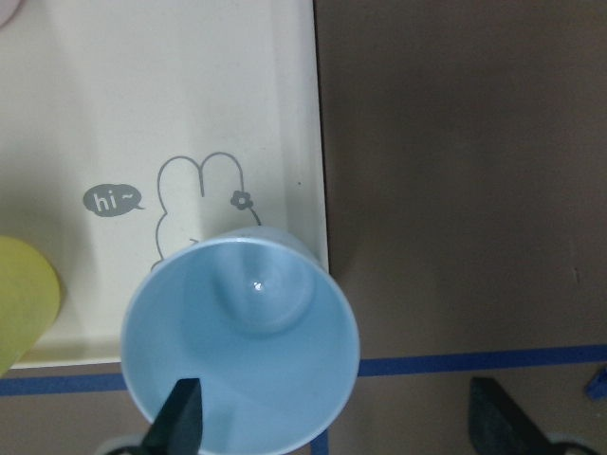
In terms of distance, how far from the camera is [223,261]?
20.9 centimetres

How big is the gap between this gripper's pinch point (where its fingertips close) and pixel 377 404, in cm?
8.8

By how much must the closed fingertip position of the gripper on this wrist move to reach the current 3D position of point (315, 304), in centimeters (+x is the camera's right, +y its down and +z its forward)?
(-0.8, -2.2, 4.7)

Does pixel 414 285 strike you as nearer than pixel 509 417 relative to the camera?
No

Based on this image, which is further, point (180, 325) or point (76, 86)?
point (76, 86)

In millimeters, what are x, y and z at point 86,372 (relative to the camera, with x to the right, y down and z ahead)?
(-115, 76, 228)

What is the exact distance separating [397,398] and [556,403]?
0.286 ft

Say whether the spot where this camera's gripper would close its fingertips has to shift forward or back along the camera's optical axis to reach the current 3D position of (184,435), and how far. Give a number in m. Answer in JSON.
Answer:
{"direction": "back", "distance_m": 0.036}

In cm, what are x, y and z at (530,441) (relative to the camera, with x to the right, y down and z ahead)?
(5.6, 5.4, 11.0)

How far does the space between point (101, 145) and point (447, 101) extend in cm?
16.5

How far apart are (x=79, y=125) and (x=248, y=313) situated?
0.119 m

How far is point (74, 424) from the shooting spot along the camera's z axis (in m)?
0.234

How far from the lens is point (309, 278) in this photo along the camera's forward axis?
211 mm

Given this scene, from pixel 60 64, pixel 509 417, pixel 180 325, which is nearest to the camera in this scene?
pixel 509 417

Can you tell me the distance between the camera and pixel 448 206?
0.711 ft

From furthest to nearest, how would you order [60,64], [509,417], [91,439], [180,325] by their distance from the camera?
1. [91,439]
2. [60,64]
3. [180,325]
4. [509,417]

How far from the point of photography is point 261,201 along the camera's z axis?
214 millimetres

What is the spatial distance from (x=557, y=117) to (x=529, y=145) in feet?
0.060

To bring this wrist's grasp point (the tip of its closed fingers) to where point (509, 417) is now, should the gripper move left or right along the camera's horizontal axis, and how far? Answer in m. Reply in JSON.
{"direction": "right", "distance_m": 0.043}

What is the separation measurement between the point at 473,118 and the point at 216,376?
16.5 cm

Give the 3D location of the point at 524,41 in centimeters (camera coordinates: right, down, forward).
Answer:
(10.1, -8.6, 20.3)

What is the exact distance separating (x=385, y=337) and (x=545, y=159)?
119 mm

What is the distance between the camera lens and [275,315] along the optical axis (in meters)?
0.214

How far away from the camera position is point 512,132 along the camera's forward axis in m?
0.211

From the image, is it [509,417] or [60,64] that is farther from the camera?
[60,64]

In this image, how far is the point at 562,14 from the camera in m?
0.201

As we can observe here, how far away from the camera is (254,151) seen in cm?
20.9
